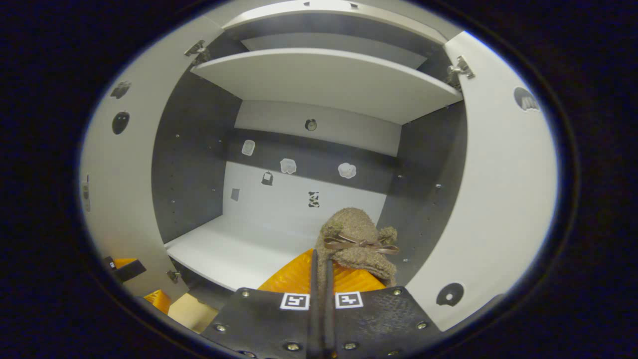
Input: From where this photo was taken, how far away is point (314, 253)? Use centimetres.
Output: 12.9 cm
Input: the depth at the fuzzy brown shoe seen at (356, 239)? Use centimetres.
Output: 13.4 cm
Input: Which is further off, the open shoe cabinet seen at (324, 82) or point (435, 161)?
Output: the open shoe cabinet seen at (324, 82)
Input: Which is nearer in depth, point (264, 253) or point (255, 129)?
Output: point (264, 253)
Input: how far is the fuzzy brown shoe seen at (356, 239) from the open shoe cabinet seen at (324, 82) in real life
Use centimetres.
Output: 32.0 cm
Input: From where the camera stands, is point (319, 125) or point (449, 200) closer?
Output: point (449, 200)
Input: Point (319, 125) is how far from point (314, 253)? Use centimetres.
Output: 38.3 cm
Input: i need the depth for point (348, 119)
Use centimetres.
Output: 41.0 cm
